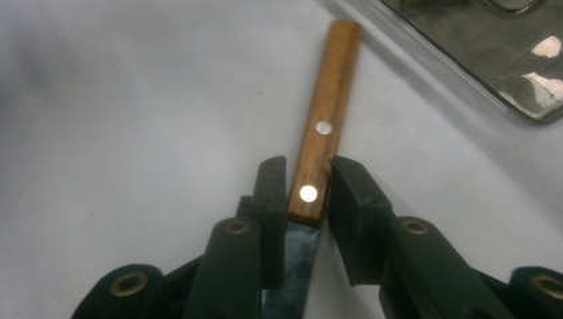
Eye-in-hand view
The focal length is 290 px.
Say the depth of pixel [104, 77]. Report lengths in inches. 5.5 in
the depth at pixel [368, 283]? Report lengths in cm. 7.3 cm
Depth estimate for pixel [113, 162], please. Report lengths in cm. 12.0 cm
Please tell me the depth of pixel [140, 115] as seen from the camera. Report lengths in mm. 130 mm
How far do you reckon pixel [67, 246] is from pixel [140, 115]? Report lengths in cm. 5.9 cm
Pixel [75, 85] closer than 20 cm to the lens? yes
